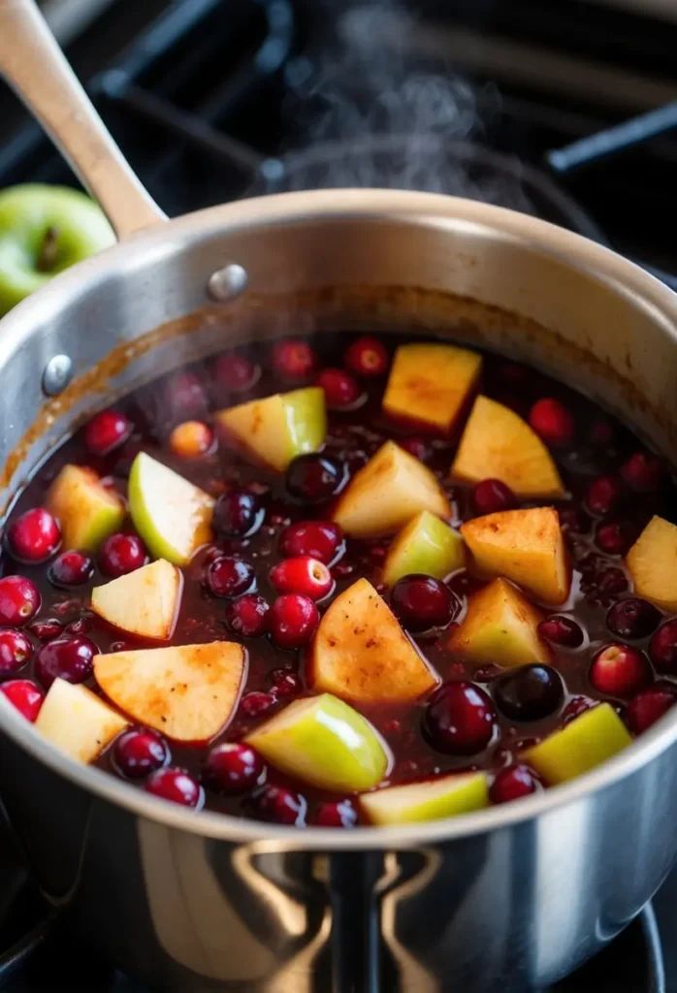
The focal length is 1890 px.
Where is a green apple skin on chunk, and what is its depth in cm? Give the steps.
Pixel: (324, 745)
Endpoints: (256, 728), (389, 763)
Size in pixels = √((389 - 256)² + (763 - 728)²) = 138 px
True size ≈ 3.2 cm
Depth = focal length · true size / size in pixels = 1890 · 3.2 / 138 = 43.8 cm
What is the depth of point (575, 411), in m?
0.55
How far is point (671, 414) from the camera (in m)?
0.52
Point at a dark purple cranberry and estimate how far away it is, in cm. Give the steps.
Pixel: (530, 692)
Endpoints: (495, 698), (563, 688)
Size in pixels = √((563 - 495)² + (698 - 688)²) = 69 px
True size ≈ 1.7 cm
Depth = focal length · true size / size in pixels = 1890 · 1.7 / 69 = 46.6 cm
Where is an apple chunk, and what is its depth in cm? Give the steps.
Pixel: (176, 688)
Endpoints: (96, 681), (240, 689)
Size in pixels = √((240 - 96)² + (689 - 681)²) = 144 px
True size ≈ 3.6 cm
Depth = focal length · true size / size in pixels = 1890 · 3.6 / 144 = 47.2 cm
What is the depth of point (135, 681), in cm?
47.4
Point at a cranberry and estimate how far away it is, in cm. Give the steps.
Pixel: (460, 719)
Endpoints: (458, 683), (461, 753)
Size in pixels = √((461 - 458)² + (753 - 683)²) = 70 px
True size ≈ 1.7 cm
Depth = focal length · true size / size in pixels = 1890 · 1.7 / 70 = 45.9 cm
